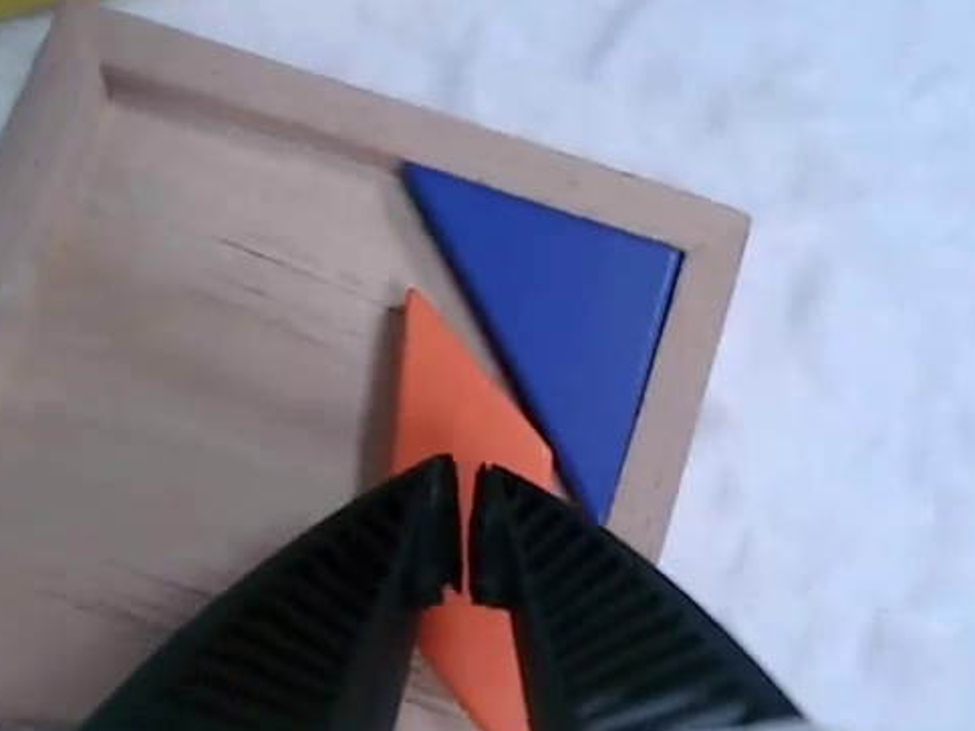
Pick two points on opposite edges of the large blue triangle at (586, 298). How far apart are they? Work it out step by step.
Real size ≈ 3.4 cm
Edge pixels: (495, 348), (676, 251)
Size in pixels = √((676 − 495)² + (348 − 251)²) = 205 px
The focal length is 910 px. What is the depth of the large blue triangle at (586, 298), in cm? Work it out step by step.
Depth = focal length × real size / size in pixels = 910 × 3.4 / 205 = 15.1 cm
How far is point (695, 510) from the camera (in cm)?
14.6
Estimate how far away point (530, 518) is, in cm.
11.6
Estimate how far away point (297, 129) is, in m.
0.148
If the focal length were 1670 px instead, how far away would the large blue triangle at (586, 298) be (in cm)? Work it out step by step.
Depth = focal length × real size / size in pixels = 1670 × 3.4 / 205 = 27.7 cm
